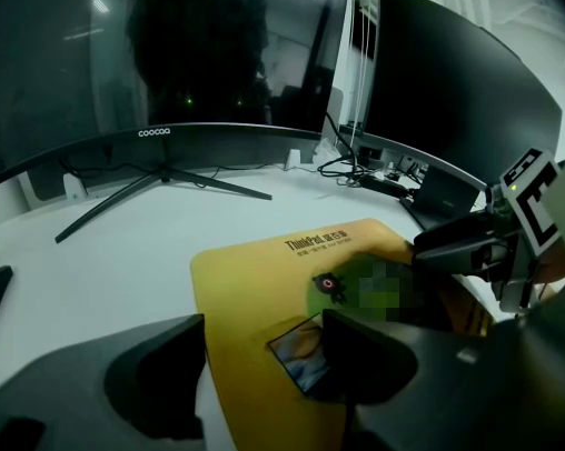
(1) Tell me the distance from the viewpoint to pixel (162, 98).
Solution: The z-distance from the camera to pixel (162, 98) is 157 mm.
(2) Pixel (384, 339) is how far from the camera?
Solution: The estimated depth of pixel (384, 339) from the camera is 58 mm.
(3) Let me know the depth of pixel (129, 109).
Solution: From where the picture was taken, pixel (129, 109) is about 139 mm away.
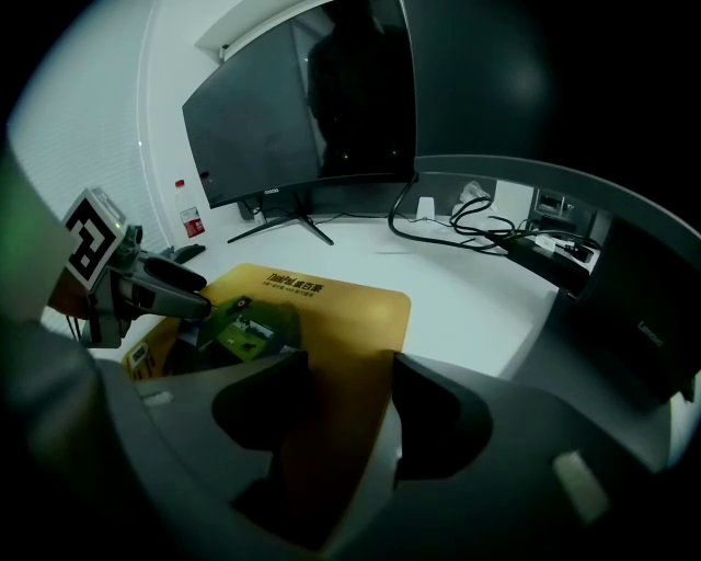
(4) Tell me the distance from the viewpoint to pixel (347, 345).
Solution: The z-distance from the camera to pixel (347, 345) is 122 mm.
(5) Pixel (322, 321) is how far from the camera?
Solution: The estimated depth of pixel (322, 321) from the camera is 145 mm.
(6) Let me know the depth of pixel (422, 306).
Solution: From where the picture was taken, pixel (422, 306) is about 149 mm away.
